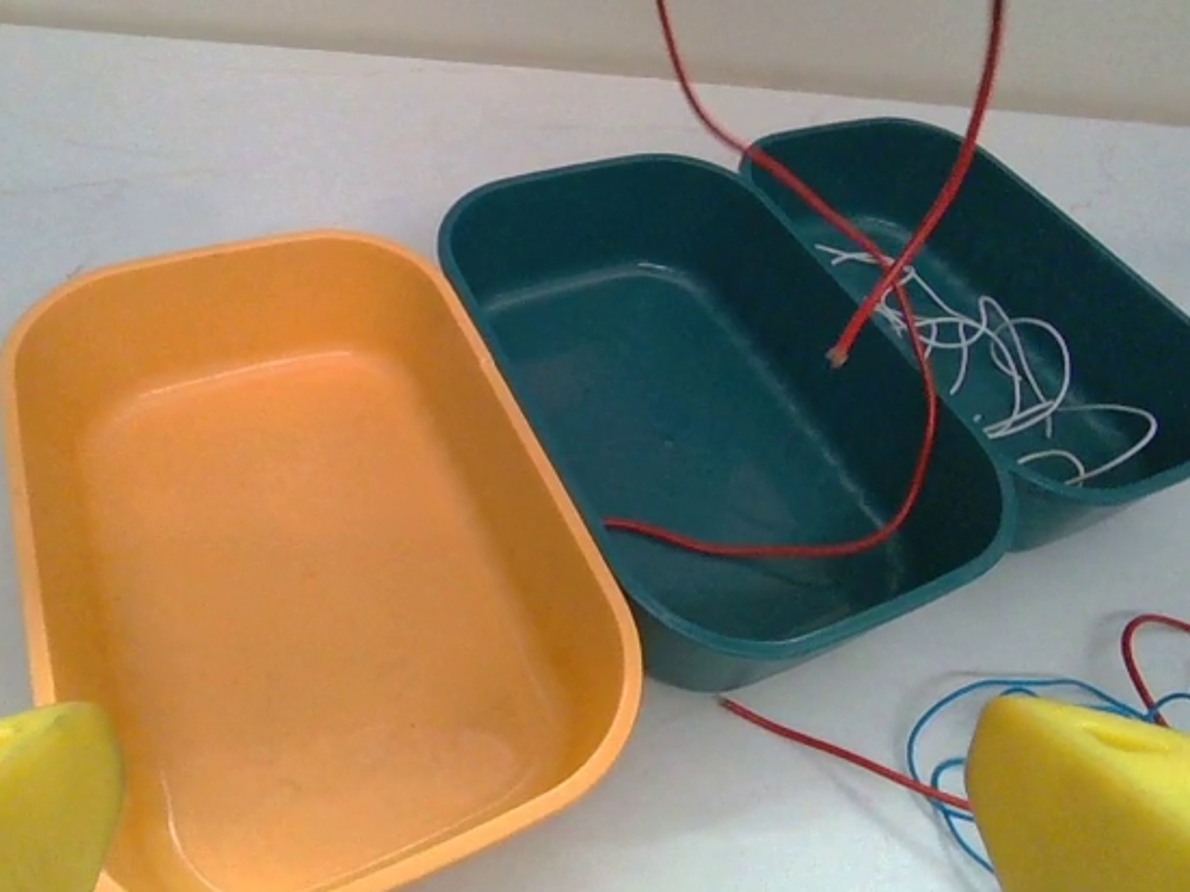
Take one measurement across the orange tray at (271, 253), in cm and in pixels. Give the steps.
Actual size ≈ 16.2 cm
Opposite edges: (26, 654), (560, 487)
Apparent size = √((560 − 26)² + (654 − 487)²) = 560 px
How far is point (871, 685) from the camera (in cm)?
32.8
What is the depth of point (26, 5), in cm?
52.8
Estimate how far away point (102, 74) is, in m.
0.507
